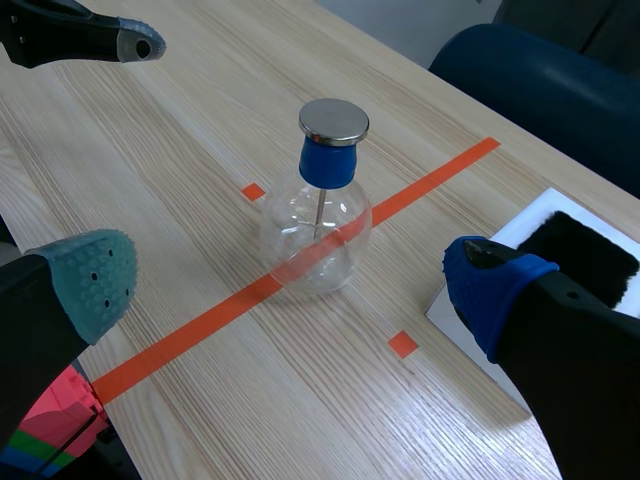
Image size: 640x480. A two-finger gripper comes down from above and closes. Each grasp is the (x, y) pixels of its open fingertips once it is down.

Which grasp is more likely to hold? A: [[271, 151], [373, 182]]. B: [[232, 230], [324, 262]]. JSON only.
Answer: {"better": "A", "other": "slips"}

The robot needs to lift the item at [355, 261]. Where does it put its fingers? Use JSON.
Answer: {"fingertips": [[282, 171], [372, 141]]}

